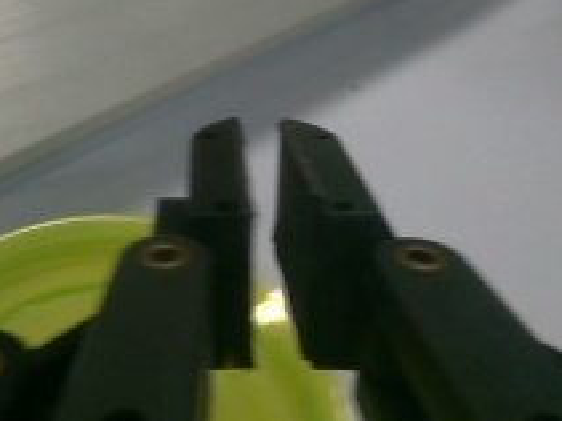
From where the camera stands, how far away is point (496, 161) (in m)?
0.285

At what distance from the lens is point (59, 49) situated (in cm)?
25.5

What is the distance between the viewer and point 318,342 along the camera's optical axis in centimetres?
8.7

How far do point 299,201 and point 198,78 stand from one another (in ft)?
0.615

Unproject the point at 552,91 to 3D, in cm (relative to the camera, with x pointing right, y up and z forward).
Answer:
(14.7, 6.5, 32.9)

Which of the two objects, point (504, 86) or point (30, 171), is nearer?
point (30, 171)

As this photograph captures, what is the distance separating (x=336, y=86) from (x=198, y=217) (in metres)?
0.228

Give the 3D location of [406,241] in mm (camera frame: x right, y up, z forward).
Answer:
(17, -4, 82)

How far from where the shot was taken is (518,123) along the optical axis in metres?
0.305

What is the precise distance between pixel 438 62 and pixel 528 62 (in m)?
0.057

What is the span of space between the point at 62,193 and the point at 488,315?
192mm

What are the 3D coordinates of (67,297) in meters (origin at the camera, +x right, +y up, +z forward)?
(-0.056, -0.023, 0.148)

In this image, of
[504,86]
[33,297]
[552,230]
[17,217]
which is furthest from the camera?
[504,86]

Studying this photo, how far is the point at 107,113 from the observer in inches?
9.35

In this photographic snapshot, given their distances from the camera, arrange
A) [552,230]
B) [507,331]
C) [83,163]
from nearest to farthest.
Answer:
[507,331] → [83,163] → [552,230]

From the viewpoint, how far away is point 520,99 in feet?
1.047

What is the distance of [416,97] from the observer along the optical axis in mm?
305

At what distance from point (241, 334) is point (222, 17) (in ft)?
0.781

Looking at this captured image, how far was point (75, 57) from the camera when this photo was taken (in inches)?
9.96

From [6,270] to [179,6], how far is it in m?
0.195

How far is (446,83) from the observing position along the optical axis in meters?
0.316

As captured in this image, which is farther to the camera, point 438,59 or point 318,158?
point 438,59

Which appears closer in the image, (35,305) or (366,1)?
(35,305)
